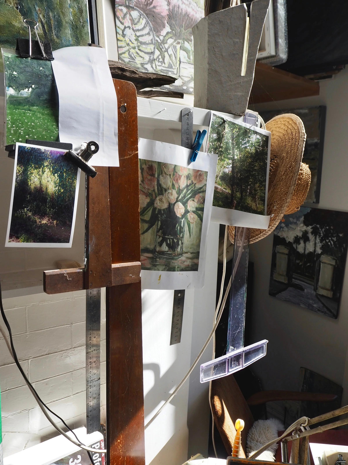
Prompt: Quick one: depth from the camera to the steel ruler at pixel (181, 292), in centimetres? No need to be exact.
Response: 121 cm

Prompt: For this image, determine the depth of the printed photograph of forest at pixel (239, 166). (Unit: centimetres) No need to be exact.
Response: 116 cm

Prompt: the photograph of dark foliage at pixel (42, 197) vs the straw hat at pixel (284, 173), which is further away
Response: the straw hat

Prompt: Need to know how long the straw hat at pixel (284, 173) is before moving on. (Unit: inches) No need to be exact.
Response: 12 in

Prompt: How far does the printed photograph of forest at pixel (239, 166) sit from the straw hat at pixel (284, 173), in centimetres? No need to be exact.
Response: 11 cm

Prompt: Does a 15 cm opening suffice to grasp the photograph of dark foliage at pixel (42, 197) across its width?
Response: yes

